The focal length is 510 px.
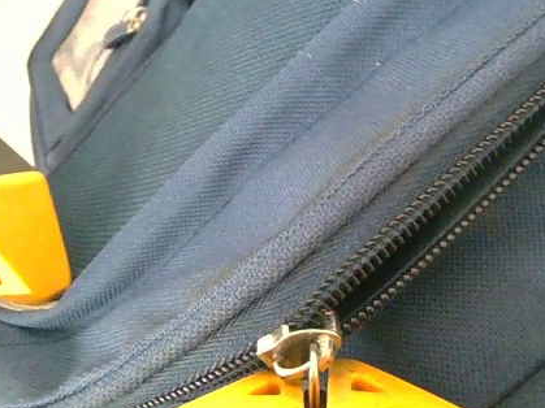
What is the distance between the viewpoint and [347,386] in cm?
8.0

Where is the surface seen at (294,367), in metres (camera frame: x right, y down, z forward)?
(0.004, 0.026, 0.083)

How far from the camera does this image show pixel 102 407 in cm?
10.1

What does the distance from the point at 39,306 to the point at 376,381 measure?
98 millimetres

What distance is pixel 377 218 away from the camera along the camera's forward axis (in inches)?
3.49

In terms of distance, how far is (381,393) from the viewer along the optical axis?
77 mm

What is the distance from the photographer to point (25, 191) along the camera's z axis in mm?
152

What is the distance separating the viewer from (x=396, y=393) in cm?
7.7

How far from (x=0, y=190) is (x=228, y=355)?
91 mm

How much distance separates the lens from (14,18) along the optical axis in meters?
0.584

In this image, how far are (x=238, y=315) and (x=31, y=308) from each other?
0.077 meters

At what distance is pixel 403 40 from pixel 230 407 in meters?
0.086

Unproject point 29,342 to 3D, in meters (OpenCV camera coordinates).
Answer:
(-0.059, 0.034, 0.129)

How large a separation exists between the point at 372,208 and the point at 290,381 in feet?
0.105

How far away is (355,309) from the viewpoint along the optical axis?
0.095m

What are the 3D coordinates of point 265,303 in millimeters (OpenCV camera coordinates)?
(-1, 17, 87)

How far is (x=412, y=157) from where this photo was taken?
0.291 feet
